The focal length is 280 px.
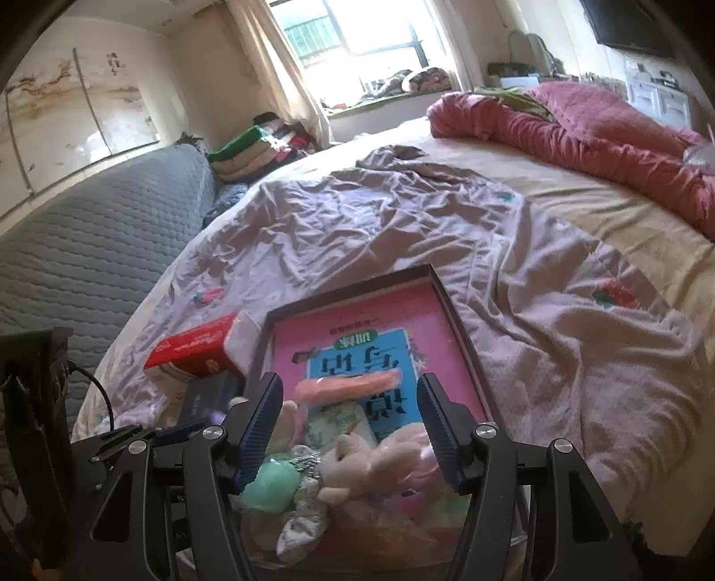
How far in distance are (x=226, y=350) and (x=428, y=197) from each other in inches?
18.88

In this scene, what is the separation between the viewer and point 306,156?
1.84 metres

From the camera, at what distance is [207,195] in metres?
1.43

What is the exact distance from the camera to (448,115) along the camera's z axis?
84.1 cm

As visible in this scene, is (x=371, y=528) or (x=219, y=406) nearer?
(x=371, y=528)

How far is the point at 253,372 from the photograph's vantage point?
29.2 cm

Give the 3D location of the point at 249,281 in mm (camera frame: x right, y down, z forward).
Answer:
(-205, -48, 519)

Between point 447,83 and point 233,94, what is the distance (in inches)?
87.99

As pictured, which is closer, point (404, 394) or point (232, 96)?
point (404, 394)

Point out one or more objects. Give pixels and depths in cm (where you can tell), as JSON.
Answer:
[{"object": "grey padded headboard", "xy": [90, 250]}, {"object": "orange plush carrot", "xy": [346, 385], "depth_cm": 23.3}, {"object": "green round toy", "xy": [266, 485], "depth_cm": 16.0}]

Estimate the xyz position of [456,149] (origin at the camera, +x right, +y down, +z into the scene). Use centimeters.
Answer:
(35.2, -53.2, 78.2)

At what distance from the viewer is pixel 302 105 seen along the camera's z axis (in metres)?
2.08

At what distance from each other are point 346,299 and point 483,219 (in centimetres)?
26.8

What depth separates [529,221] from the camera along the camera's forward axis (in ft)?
1.12

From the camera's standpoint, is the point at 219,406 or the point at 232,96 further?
the point at 232,96

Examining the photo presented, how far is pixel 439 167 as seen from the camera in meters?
0.61

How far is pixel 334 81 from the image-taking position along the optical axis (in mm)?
2587

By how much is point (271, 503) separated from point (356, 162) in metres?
0.95
